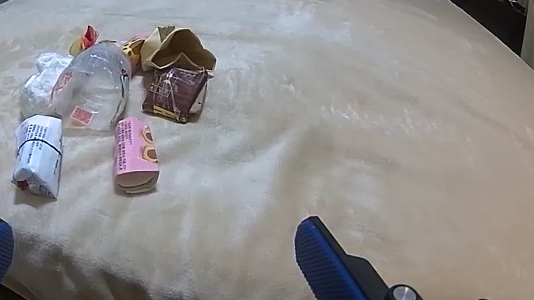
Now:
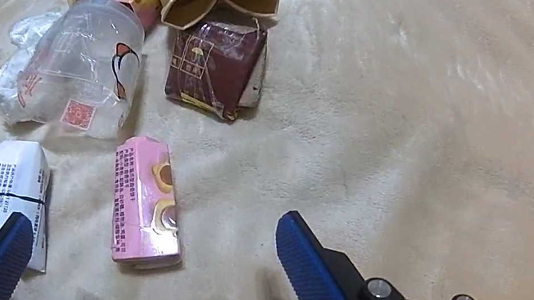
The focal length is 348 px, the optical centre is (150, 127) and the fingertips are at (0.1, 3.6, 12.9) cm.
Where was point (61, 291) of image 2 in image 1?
[69, 211]
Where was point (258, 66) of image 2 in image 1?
[202, 92]
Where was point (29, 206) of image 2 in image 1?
[53, 153]
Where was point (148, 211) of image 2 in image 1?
[140, 150]
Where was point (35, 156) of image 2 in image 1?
[59, 126]
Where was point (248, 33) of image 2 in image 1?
[198, 73]
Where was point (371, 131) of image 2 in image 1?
[267, 127]
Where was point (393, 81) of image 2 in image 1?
[281, 104]
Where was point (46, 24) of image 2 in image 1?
[65, 58]
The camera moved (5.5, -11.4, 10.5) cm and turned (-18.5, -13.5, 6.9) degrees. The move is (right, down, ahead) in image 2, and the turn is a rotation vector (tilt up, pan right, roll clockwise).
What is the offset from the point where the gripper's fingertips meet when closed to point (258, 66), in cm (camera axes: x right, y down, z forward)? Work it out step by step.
In image 1: (202, 92)
Lens distortion: small
With the camera's turn undone = (202, 92) rotated by (18.5, 13.5, -6.9) degrees = (288, -50)
Parallax in y = -50 - 66 = -116 px
Pixels from centre = -50 - 127 = -177 px
Depth = (focal length · move down - pixels from centre · move ahead) / parallax = (348 · (-11.4) - (-177) · 10.5) / (-116) = (-3967.2 - (-1858.5)) / (-116) = -2108.7 / (-116) = 18.2 cm
Right of the camera ≈ 5.9 cm
Down from the camera ≈ -3.3 cm
Offset = (right, down, depth) - fingertips = (5.9, -3.3, 18.2) - (0.1, 3.6, 12.9) = (5.8, -6.9, 5.3) cm
Between the fingers? no
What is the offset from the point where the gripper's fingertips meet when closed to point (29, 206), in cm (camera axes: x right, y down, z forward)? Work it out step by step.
In image 1: (53, 153)
Lens distortion: small
With the camera's turn undone = (53, 153) rotated by (18.5, 13.5, -6.9) degrees = (134, 46)
Parallax in y = 46 - 206 = -160 px
Pixels from centre = 46 - 127 = -81 px
Depth = (focal length · move down - pixels from centre · move ahead) / parallax = (348 · (-11.4) - (-81) · 10.5) / (-160) = (-3967.2 - (-850.5)) / (-160) = -3116.7 / (-160) = 19.5 cm
Right of the camera ≈ -7.2 cm
Down from the camera ≈ 4.7 cm
Offset = (right, down, depth) - fingertips = (-7.2, 4.7, 19.5) - (0.1, 3.6, 12.9) = (-7.3, 1.1, 6.6) cm
Between the fingers? no
